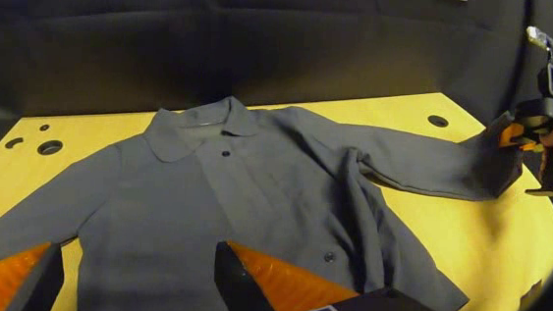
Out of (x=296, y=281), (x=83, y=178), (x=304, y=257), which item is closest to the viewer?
(x=296, y=281)

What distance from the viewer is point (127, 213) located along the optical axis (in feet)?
1.23

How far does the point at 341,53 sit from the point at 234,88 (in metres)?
0.23

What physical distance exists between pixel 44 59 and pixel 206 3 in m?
0.33

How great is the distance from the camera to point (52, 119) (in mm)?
572

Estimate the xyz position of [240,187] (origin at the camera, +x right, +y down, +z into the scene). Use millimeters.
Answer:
(-50, 52, 446)

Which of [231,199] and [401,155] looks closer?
[231,199]

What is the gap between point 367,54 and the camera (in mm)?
613

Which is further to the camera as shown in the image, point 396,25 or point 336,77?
point 336,77

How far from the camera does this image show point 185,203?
40.6cm

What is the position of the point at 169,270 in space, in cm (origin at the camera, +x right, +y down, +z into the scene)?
(-10.2, 14.5, 31.0)

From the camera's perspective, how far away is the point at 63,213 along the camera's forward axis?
35.2 cm

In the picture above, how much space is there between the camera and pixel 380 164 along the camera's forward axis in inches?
21.32

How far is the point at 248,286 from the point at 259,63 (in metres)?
0.51

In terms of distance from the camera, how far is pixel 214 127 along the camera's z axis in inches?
23.08

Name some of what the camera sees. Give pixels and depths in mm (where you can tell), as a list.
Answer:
- dark grey collared garment (177, 220): 373 mm
- yellow table (490, 240)

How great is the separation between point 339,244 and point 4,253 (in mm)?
407

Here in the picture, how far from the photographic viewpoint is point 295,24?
0.51m
